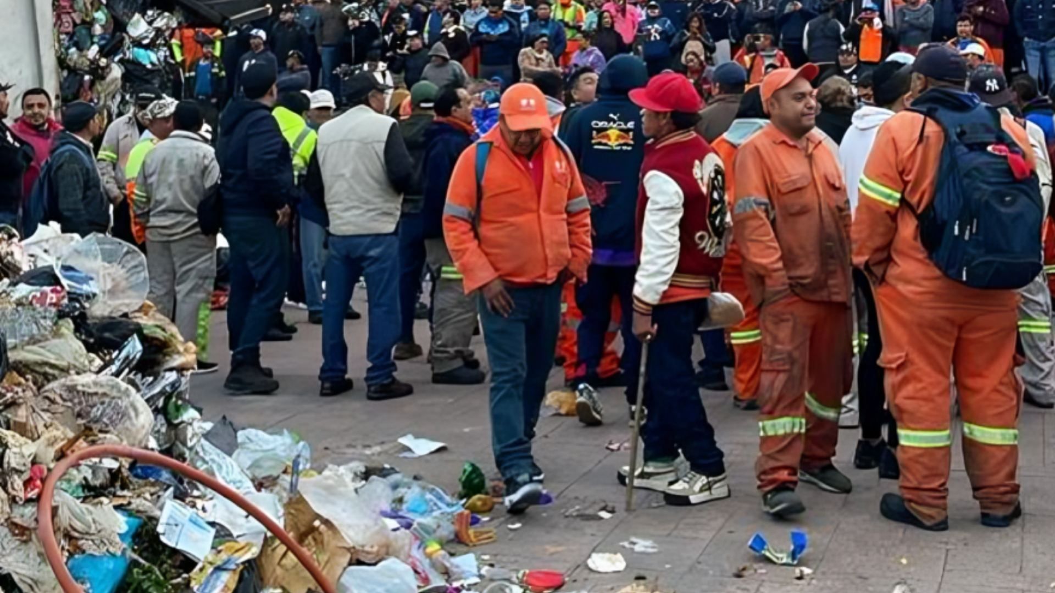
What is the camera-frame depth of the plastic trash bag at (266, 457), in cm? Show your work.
Edge pixels: (231, 454), (310, 459)
Real size across the line of sight ~ 36.8 cm
Apparent size = sqrt((310 - 231)**2 + (459 - 454)**2) = 79 px
Focal length ~ 1560 px
Depth = focal length * real size / apparent size = 1560 * 36.8 / 79 = 726.7 cm
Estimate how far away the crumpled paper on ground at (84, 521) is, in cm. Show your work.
Edge pixels: (53, 521), (123, 521)
Real size across the line of sight ~ 23.6 cm
Apparent size = 123 - 53 = 70 px
Depth = focal length * real size / apparent size = 1560 * 23.6 / 70 = 525.9 cm
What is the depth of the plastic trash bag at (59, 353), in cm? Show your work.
Edge pixels: (10, 370), (77, 337)
Real size across the line of sight ~ 29.3 cm
Apparent size = sqrt((77 - 10)**2 + (370 - 337)**2) = 75 px
Depth = focal length * real size / apparent size = 1560 * 29.3 / 75 = 609.4 cm
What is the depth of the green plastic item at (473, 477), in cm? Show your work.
Edge pixels: (467, 461), (467, 499)
Real size across the line of sight ~ 17.8 cm
Apparent size = 499 - 461 = 38 px
Depth = focal length * real size / apparent size = 1560 * 17.8 / 38 = 730.7 cm
